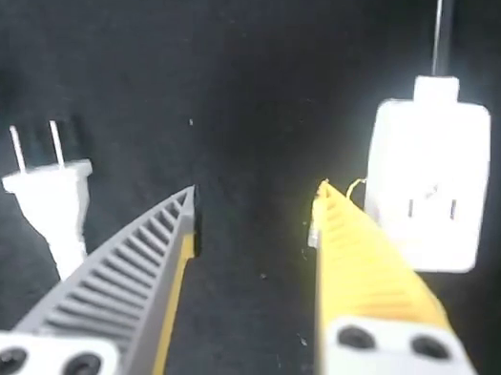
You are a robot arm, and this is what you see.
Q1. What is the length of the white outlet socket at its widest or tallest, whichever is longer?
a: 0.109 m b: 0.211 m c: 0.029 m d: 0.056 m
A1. d

